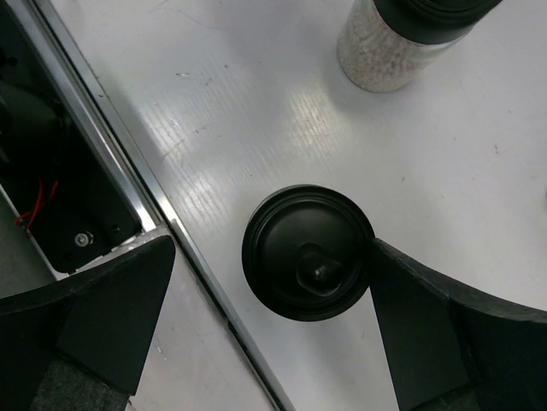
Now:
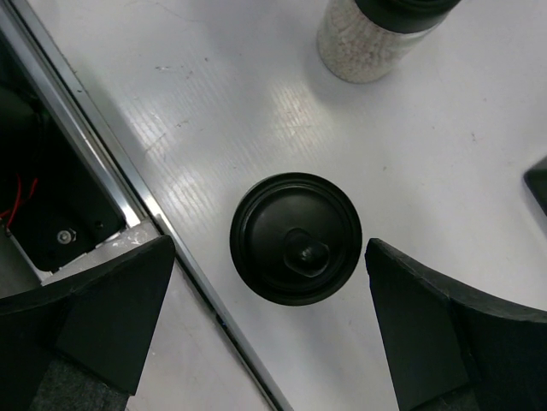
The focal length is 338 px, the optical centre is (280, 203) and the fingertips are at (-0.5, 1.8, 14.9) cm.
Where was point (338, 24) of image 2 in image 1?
[360, 33]
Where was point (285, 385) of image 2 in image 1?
[293, 394]
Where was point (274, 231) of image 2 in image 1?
[287, 244]
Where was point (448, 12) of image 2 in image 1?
[473, 25]
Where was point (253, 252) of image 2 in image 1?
[265, 264]
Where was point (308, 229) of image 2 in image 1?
[321, 244]
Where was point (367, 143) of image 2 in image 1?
[385, 153]
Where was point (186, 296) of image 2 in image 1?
[199, 302]
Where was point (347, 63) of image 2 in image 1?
[368, 73]
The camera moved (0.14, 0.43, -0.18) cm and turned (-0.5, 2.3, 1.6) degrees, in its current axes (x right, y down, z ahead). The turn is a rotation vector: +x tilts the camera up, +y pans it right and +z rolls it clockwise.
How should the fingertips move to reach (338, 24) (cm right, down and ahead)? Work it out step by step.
Match in image 1: (360, 33)
Lens distortion: small
Without the rotation = (360, 33) rotated by (0.5, -2.3, -1.6) degrees = (341, 29)
Shift in y = 29 - 24 = 5 px, too small to triangulate
Depth ≈ 19.5 cm
Right of the camera ≈ 3.4 cm
Down from the camera ≈ -10.5 cm
Offset = (right, down, depth) - fingertips = (3.4, -10.5, 19.5) - (-0.5, 1.8, 14.9) = (3.9, -12.3, 4.6) cm
Would the fingertips close on that exact spot? no
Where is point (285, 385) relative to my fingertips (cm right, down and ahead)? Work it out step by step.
Match in image 1: (293, 394)
Lens distortion: small
Without the rotation = (293, 394) rotated by (0.5, -2.3, -1.6) degrees = (285, 390)
Shift in y = 390 - 385 = 5 px, too small to triangulate
Depth ≈ 26.7 cm
Right of the camera = (x - centre x) · depth / focal length = (285 - 280) · 26.7 / 338 = 0.4 cm
Down from the camera = (y - centre y) · depth / focal length = (385 - 203) · 26.7 / 338 = 14.4 cm
Offset = (right, down, depth) - fingertips = (0.4, 14.4, 26.7) - (-0.5, 1.8, 14.9) = (0.9, 12.6, 11.8) cm
Would the fingertips close on that exact spot? no
